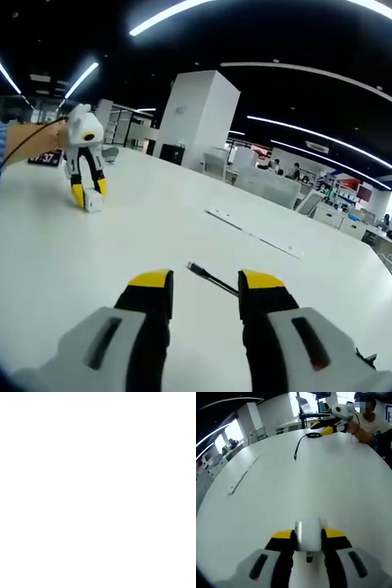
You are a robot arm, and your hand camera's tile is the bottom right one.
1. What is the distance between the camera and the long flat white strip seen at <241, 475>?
I'd estimate 13.4 inches.
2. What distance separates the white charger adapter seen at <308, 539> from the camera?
The depth is 3.4 inches.
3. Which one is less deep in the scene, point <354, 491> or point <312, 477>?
That's point <354, 491>.
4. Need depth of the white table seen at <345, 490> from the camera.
It's roughly 6.2 inches from the lens.
